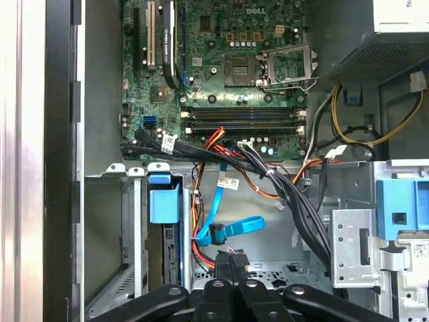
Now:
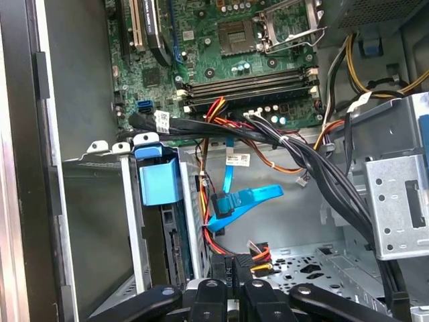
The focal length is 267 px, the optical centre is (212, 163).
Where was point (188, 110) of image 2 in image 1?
[189, 131]
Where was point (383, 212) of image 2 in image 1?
[340, 251]
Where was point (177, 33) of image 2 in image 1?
[187, 58]
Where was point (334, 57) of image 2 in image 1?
[321, 102]
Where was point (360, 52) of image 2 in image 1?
[344, 100]
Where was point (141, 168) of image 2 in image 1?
[151, 191]
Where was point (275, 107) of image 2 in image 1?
[265, 139]
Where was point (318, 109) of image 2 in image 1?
[302, 146]
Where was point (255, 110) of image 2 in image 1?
[248, 139]
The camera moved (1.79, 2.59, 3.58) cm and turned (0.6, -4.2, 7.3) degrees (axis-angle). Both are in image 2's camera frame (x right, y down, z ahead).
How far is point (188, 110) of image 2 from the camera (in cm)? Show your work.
Match in image 1: (189, 131)
Lens distortion: small
Without the rotation = (189, 131) rotated by (-0.6, 4.2, -7.3) degrees = (205, 136)
Parallax in y = 136 - 110 = 26 px
Pixels from centre = 136 - 163 = -27 px
Depth = (focal length * move down - pixels from centre * move ahead) / parallax = (267 * 2.59 - (-27) * 3.58) / 26 = (691.53 - (-96.66)) / 26 = 788.19 / 26 = 30.3 cm
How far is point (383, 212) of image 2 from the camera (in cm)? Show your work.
Match in image 1: (340, 251)
Lens distortion: small
Without the rotation = (340, 251) rotated by (-0.6, 4.2, -7.3) degrees = (376, 239)
Parallax in y = 239 - 212 = 27 px
Pixels from centre = 239 - 163 = 76 px
Depth = (focal length * move down - pixels from centre * move ahead) / parallax = (267 * 2.59 - 76 * 3.58) / 27 = (691.53 - 272.08) / 27 = 419.45 / 27 = 15.5 cm
